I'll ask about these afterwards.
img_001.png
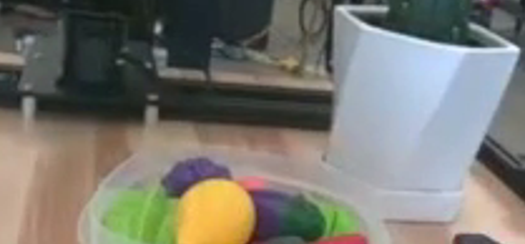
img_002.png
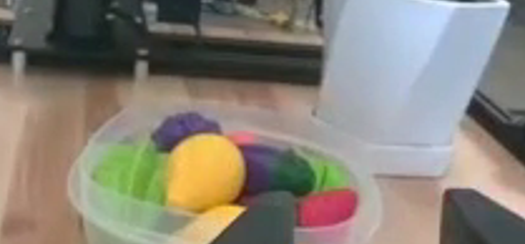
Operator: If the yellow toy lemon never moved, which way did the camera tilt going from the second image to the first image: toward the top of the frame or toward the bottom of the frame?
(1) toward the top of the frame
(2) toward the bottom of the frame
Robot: 1
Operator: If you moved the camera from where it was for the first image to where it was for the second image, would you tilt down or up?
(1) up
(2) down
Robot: 2
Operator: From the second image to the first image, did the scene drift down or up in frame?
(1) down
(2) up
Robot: 1
